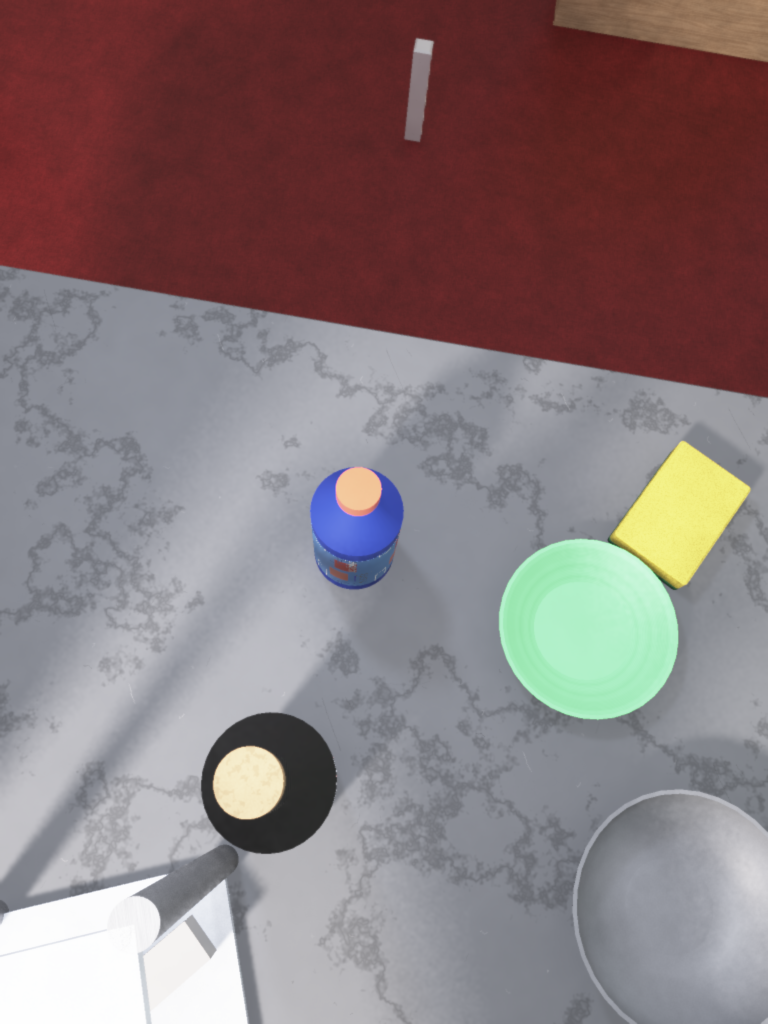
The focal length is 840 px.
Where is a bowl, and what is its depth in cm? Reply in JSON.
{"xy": [676, 911], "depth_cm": 63.4}
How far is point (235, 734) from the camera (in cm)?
46.5
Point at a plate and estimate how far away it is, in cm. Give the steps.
Position in the image: (588, 629)
Edge pixels: (523, 563), (654, 694)
Span in pixels = √((654 − 523)² + (694 − 563)²) = 185 px
True span ≈ 14.4 cm
Distance from the camera = focal length × true span / span in pixels = 840 × 14.4 / 185 = 65.4 cm
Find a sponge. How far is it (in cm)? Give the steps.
Position in the image: (680, 515)
Edge pixels: (643, 489), (715, 541)
Span in pixels = √((715 − 643)² + (541 − 489)²) = 89 px
True span ≈ 7.3 cm
Distance from the camera = focal length × true span / span in pixels = 840 × 7.3 / 89 = 68.9 cm
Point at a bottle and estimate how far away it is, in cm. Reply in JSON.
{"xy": [263, 783], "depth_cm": 36.5}
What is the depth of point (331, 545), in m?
0.593
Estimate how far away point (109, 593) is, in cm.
68.8
